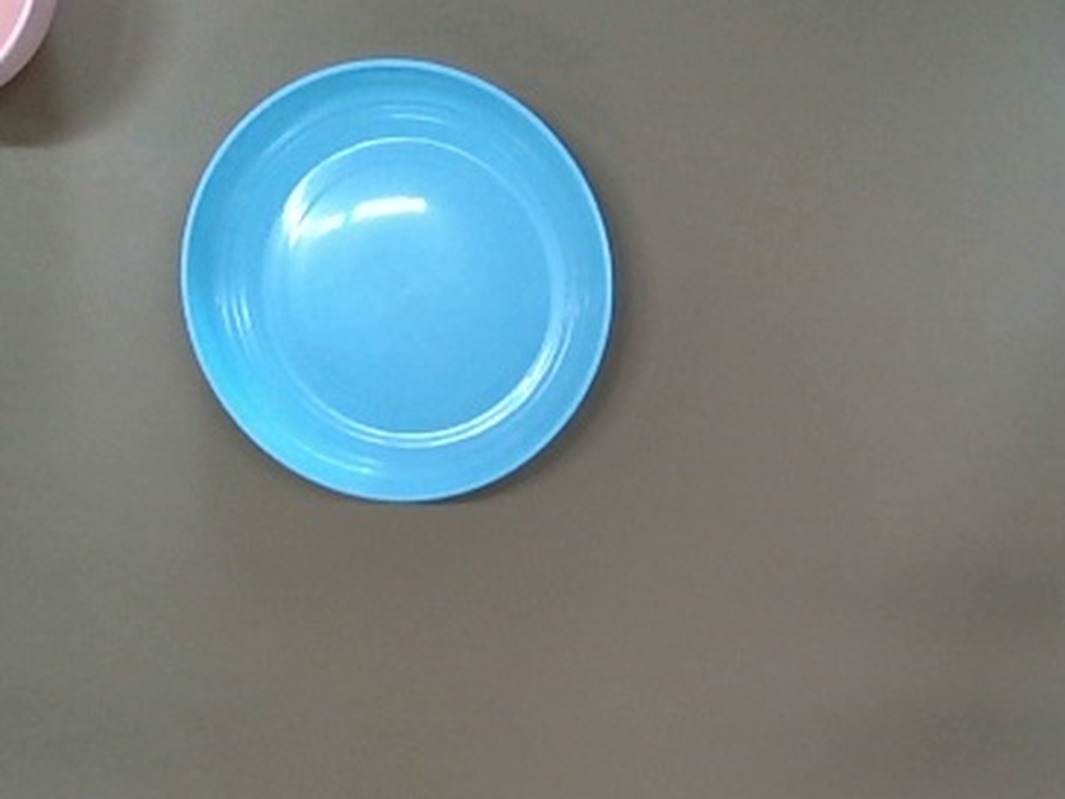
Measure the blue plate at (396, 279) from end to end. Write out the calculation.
Real size: about 20.1 cm
Edges: (396, 59), (396, 501)
Apparent size = 501 - 59 = 442 px
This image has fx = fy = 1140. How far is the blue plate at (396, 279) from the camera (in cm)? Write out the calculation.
Distance from the camera = focal length * real size / apparent size = 1140 * 20.1 / 442 = 51.8 cm
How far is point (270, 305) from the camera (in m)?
0.539
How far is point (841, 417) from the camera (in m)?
0.548
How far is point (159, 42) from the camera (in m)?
0.523
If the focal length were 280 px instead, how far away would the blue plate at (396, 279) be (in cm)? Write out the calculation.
Distance from the camera = focal length * real size / apparent size = 280 * 20.1 / 442 = 12.7 cm
